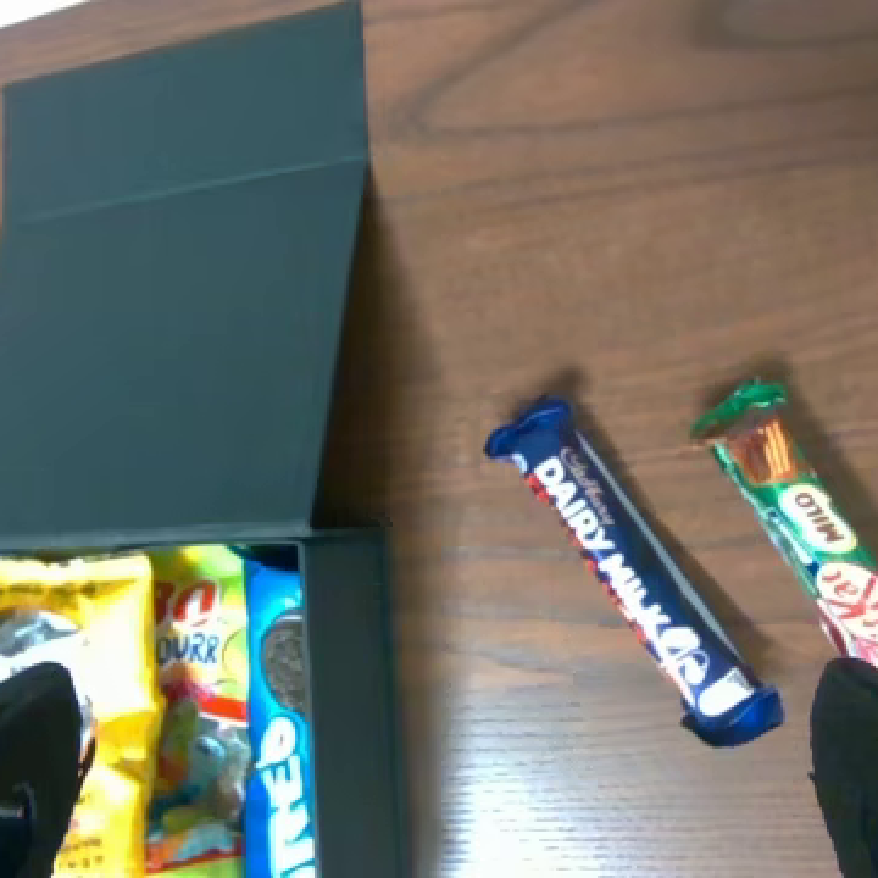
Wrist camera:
Prompt: how much distance between gripper fingers and the green-wrapped chocolate bar
Response: About 225 mm

